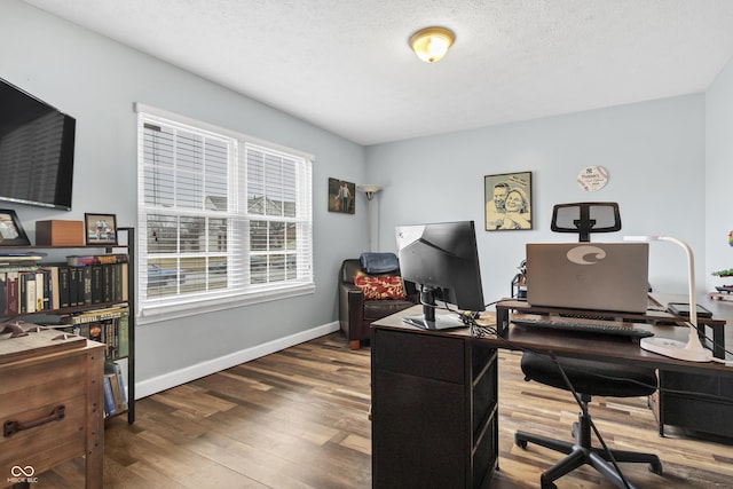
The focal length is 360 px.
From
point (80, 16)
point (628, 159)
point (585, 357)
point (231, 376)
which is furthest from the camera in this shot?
point (628, 159)

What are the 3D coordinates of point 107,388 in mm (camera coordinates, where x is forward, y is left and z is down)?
(2162, 1549, 862)

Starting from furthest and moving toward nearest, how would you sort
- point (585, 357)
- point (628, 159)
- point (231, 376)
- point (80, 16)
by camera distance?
point (628, 159) → point (231, 376) → point (80, 16) → point (585, 357)

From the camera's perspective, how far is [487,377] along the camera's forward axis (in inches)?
69.3

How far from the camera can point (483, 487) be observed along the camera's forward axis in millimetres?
1621

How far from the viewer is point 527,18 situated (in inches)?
90.7

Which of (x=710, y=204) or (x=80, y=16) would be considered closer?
(x=80, y=16)

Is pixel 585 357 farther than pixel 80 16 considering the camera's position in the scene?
No

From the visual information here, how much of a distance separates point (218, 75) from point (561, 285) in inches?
120

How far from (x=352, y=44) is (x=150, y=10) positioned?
1270 millimetres

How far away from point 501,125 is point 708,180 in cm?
205

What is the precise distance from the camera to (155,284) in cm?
284

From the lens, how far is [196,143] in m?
3.12

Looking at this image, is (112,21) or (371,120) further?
(371,120)

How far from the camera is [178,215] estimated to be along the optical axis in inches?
118

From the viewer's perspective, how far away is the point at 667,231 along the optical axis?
364 centimetres

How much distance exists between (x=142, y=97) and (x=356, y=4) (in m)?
1.73

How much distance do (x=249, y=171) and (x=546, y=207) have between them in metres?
3.30

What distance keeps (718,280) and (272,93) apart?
14.1 ft

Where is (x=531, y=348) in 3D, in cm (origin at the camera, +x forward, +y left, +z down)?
(132, -60, 38)

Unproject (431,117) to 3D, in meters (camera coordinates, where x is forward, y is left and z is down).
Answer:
(4.18, -0.75, -1.47)

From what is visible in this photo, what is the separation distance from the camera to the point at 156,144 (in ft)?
9.29

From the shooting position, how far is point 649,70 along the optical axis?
9.95 ft
